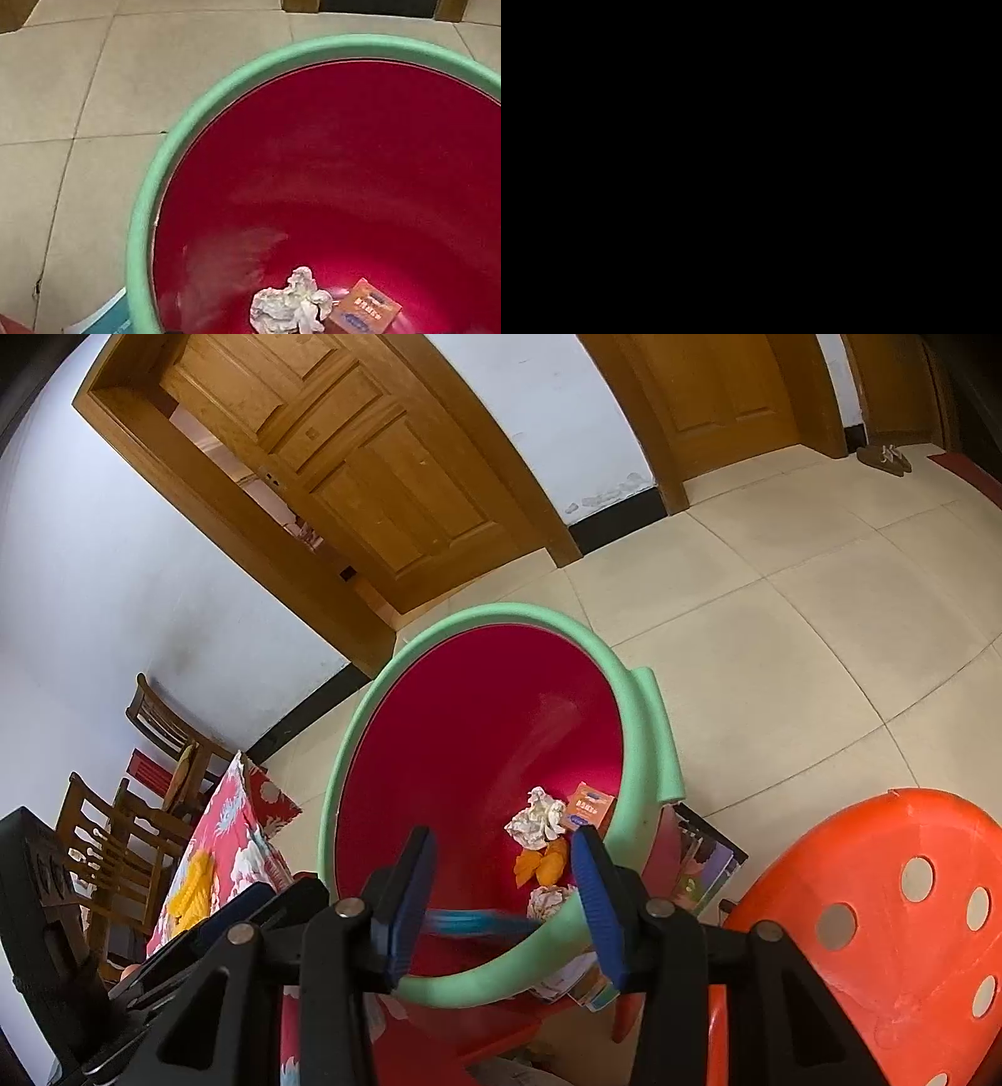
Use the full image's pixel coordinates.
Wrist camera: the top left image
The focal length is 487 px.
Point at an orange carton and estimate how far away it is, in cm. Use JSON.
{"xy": [364, 319], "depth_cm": 39.3}
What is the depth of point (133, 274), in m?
0.185
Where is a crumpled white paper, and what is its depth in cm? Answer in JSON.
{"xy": [291, 311], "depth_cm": 40.4}
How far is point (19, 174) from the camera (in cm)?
85.4
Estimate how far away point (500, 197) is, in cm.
30.1
